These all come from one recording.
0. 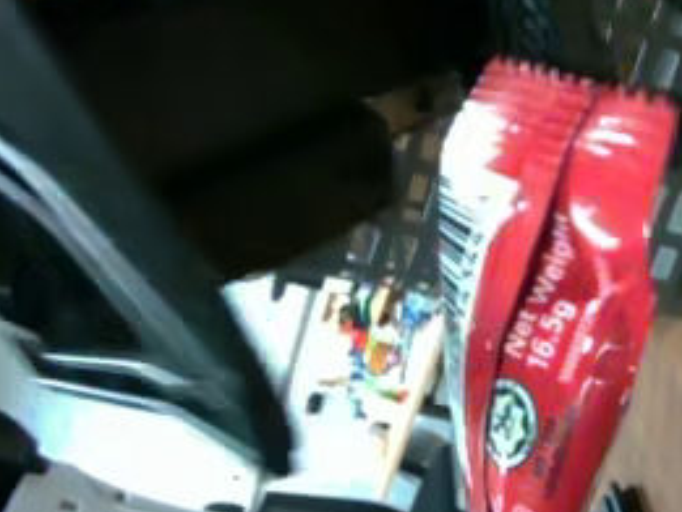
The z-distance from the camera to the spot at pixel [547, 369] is 0.07 m.
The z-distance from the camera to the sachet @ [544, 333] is 0.07 m.
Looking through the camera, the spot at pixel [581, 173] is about 0.07 m away.
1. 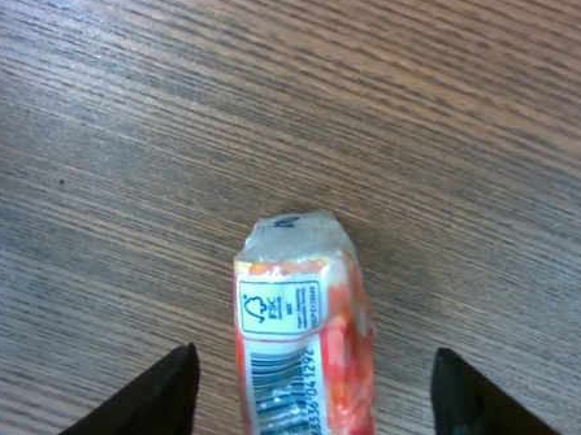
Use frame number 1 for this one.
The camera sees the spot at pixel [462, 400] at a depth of 0.07 m.
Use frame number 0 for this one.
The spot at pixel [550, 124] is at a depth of 0.07 m.
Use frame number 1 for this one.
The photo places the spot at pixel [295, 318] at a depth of 0.08 m.
